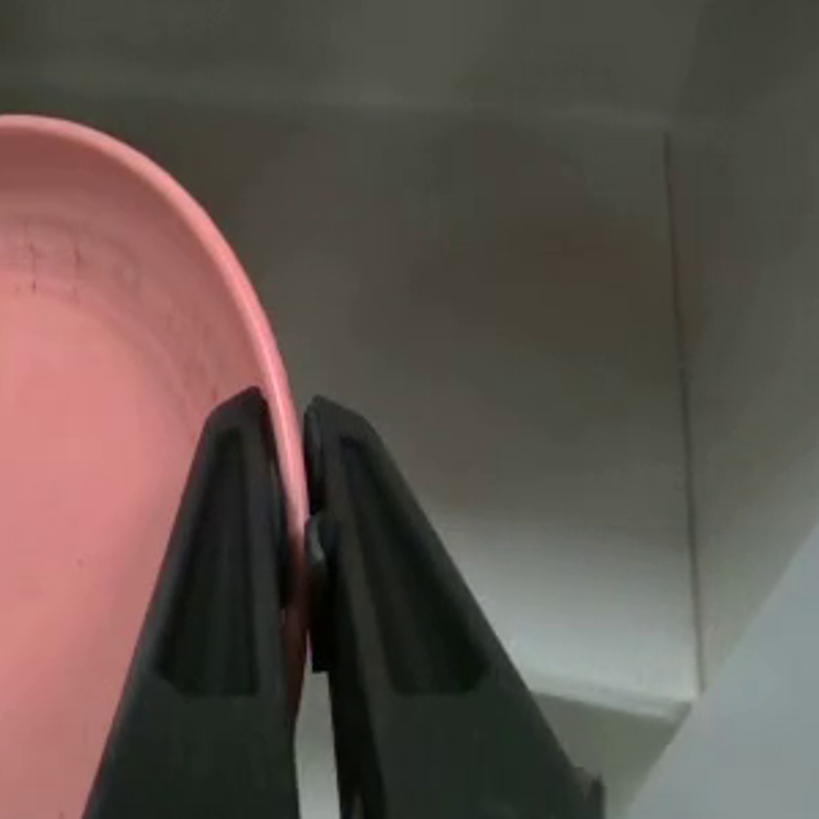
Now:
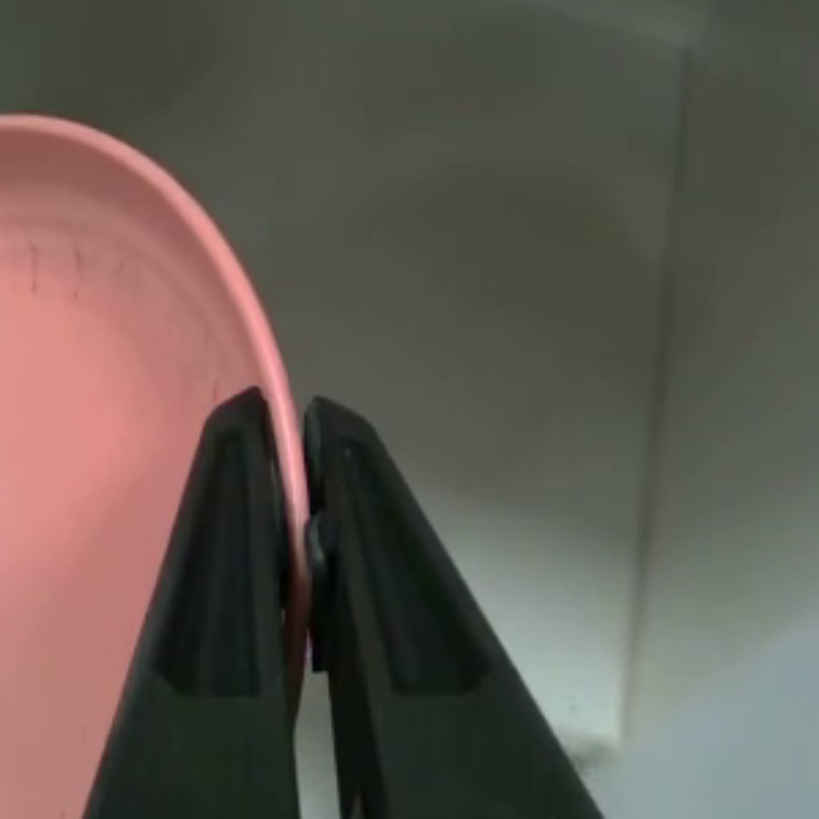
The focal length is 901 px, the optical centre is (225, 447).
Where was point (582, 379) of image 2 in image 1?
[611, 413]
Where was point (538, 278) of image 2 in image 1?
[559, 336]
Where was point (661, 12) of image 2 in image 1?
[630, 104]
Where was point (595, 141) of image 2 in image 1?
[591, 218]
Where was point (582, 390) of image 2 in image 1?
[612, 422]
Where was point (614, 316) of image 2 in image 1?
[631, 358]
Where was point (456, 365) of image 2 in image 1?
[500, 417]
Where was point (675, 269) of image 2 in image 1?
[677, 312]
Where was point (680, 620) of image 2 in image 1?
[720, 588]
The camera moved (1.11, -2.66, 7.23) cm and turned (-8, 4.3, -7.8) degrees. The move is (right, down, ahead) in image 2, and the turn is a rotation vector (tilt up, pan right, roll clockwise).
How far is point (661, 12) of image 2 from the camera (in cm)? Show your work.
In image 1: (630, 104)
Lens distortion: small
With the camera's turn undone = (630, 104) rotated by (8, -4.3, 7.8) degrees = (625, 23)
Parallax in x = 625 - 661 = -36 px
Pixels from centre = 625 - 225 = 400 px
Depth = (focal length × move right - pixels from centre × move ahead) / parallax = (901 × 1.11 - 400 × 7.23) / (-36) = (1000.11 - 2892) / (-36) = -1891.89 / (-36) = 52.6 cm
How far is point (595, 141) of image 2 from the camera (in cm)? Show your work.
In image 1: (591, 218)
Lens distortion: small
With the camera's turn undone = (591, 218) rotated by (8, -4.3, 7.8) degrees = (564, 137)
Parallax in x = 564 - 595 = -31 px
Pixels from centre = 564 - 225 = 339 px
Depth = (focal length × move right - pixels from centre × move ahead) / parallax = (901 × 1.11 - 339 × 7.23) / (-31) = (1000.11 - 2450.97) / (-31) = -1450.86 / (-31) = 46.8 cm
